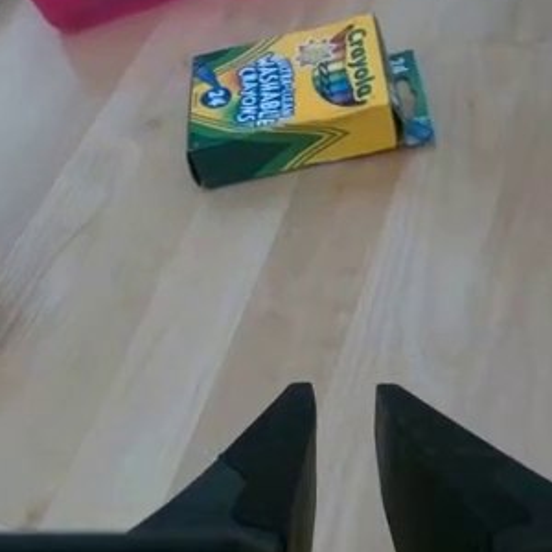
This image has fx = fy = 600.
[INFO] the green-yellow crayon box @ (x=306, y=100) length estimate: 119 millimetres
